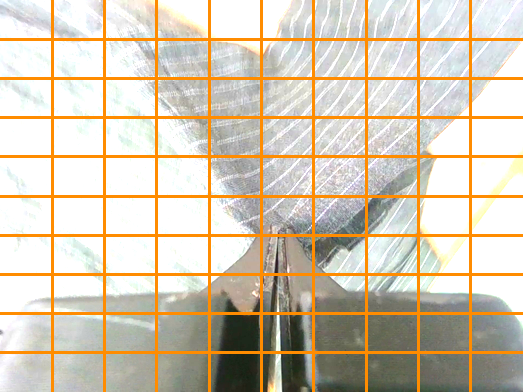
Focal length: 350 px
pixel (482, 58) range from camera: 20.2 cm
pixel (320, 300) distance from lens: 3.4 cm
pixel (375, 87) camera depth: 22.0 cm
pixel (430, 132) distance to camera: 21.3 cm
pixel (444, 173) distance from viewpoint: 24.6 cm
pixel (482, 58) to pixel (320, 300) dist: 23.0 cm
